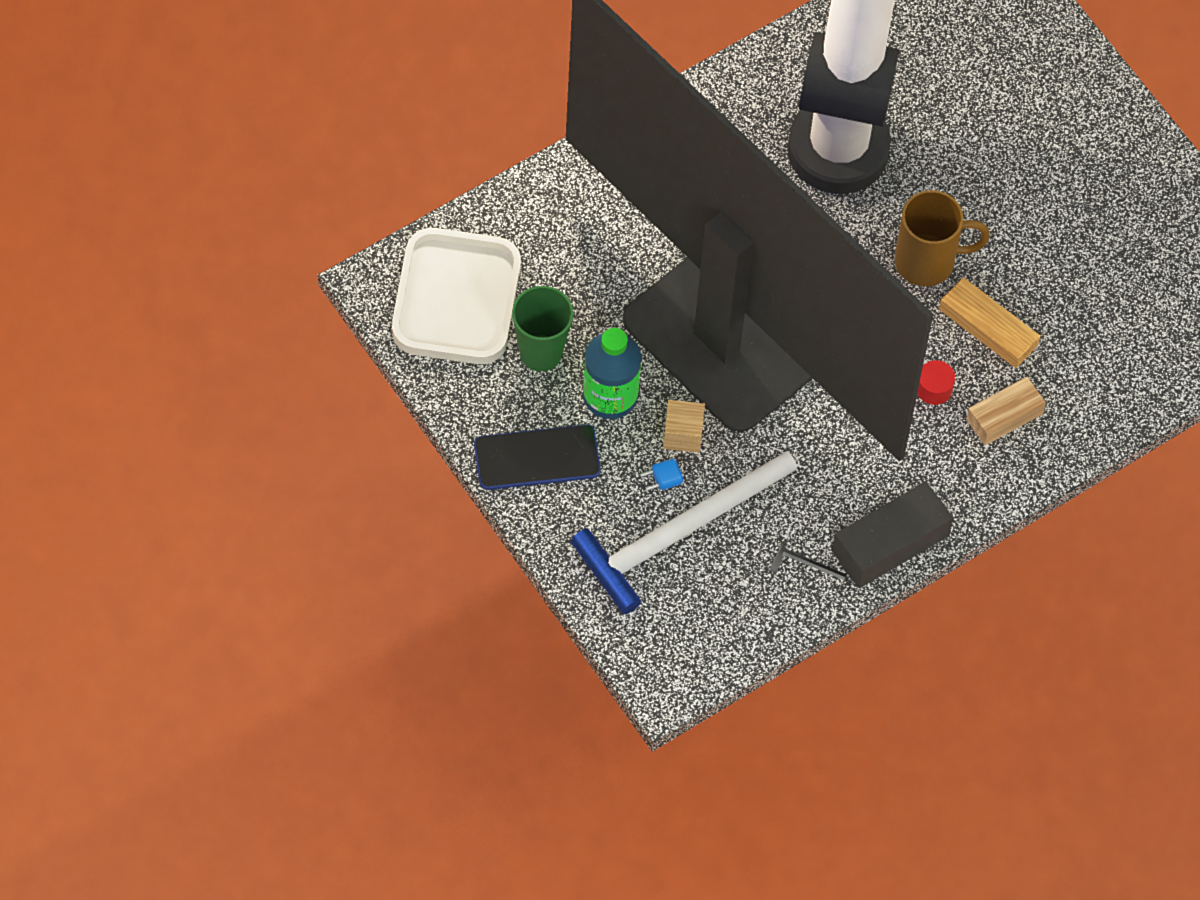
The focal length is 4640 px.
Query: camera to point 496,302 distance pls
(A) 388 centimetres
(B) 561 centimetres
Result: B
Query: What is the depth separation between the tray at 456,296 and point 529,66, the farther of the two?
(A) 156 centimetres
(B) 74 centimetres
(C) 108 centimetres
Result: C
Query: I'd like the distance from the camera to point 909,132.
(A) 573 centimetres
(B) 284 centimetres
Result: A
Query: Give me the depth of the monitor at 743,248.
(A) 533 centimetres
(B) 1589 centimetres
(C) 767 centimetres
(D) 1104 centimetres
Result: A
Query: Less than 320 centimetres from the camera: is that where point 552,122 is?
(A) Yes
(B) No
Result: B
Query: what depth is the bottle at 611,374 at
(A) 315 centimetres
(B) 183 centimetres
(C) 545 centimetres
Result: C
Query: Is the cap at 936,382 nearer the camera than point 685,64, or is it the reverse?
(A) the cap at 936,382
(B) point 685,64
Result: A
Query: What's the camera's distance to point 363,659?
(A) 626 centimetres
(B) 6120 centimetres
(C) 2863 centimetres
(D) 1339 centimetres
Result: A
